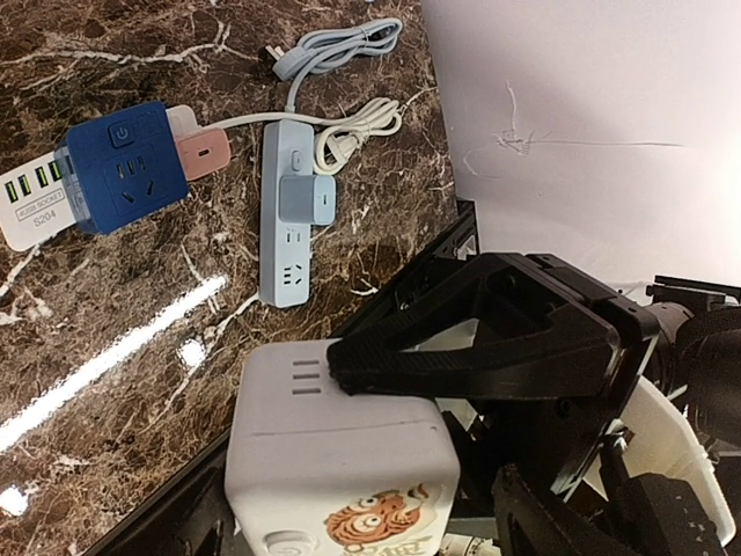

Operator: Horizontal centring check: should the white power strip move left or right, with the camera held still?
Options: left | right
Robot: right
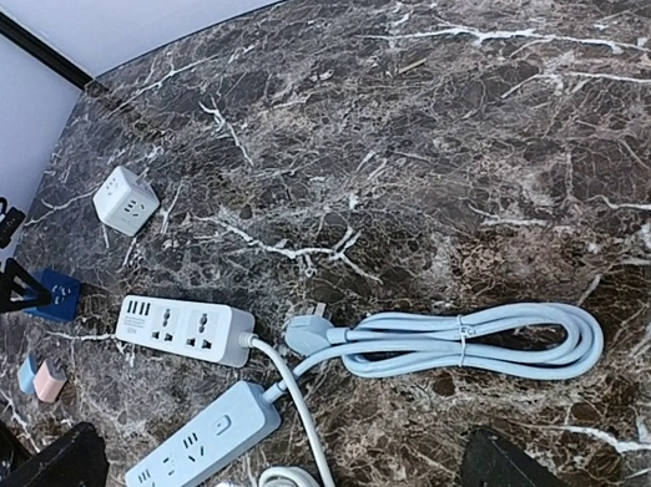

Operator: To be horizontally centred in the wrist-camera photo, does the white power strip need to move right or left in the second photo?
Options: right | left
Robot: right
